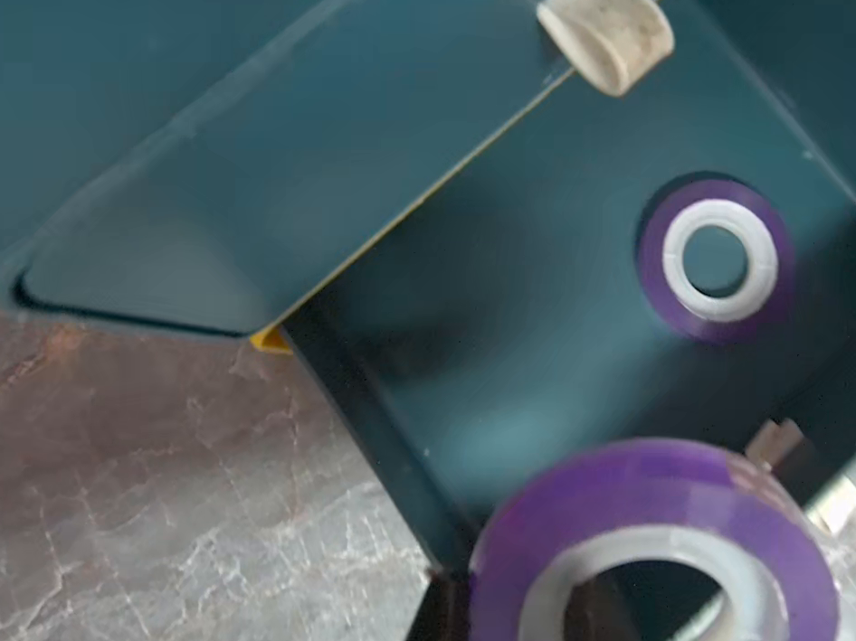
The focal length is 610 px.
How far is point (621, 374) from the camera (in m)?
0.213
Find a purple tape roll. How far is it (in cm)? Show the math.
Position in the image: (715, 202)
Opposite edges: (646, 296), (786, 226)
Span in the image = sqrt((786 - 646)**2 + (296 - 226)**2) = 157 px
Physical span ~ 5.6 cm
Distance = focal length * physical span / span in the image = 610 * 5.6 / 157 = 21.8 cm
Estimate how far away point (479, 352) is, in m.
0.212
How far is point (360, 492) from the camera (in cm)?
20.7
